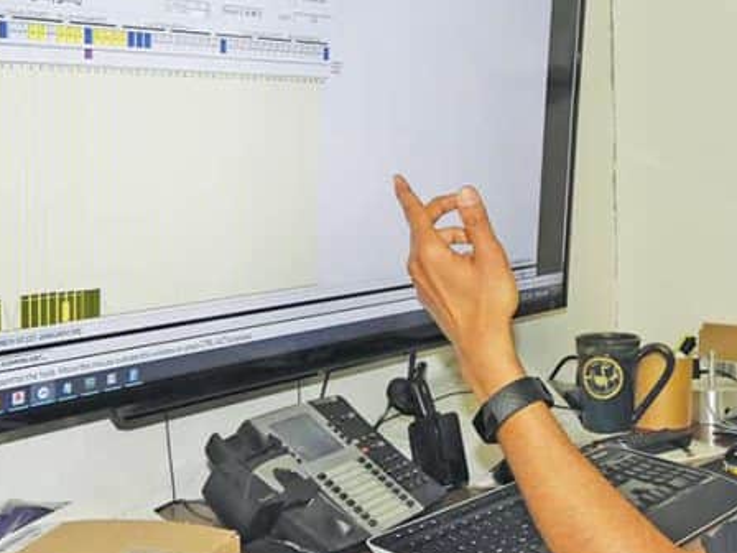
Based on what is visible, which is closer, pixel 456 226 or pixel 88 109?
pixel 88 109

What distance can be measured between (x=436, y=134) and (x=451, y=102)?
0.05 m

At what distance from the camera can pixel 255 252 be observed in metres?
1.49

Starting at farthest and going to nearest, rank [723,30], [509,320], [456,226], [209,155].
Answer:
[723,30] → [456,226] → [209,155] → [509,320]

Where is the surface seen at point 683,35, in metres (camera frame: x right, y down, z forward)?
(0.61, -0.47, 2.30)

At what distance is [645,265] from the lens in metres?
2.40

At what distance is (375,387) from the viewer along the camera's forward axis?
6.24ft

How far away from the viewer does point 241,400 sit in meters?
1.69

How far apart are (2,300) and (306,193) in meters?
0.44

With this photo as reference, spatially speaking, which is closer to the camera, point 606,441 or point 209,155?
point 209,155

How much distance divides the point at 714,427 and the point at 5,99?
1.15 metres

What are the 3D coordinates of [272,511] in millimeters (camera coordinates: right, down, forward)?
(-105, 261, 1370)

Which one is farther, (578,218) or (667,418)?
(578,218)

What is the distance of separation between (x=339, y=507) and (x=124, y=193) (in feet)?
1.41

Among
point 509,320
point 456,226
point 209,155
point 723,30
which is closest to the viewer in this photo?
point 509,320

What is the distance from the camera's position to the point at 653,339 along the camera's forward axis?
94.5 inches

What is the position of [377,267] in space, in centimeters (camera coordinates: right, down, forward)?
(1, -1, 166)

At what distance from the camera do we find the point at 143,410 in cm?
138

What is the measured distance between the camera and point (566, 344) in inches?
91.0

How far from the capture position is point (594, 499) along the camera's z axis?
1.07 m

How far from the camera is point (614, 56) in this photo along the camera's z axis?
2404mm

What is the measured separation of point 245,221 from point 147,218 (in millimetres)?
148

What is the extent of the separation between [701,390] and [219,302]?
2.78ft
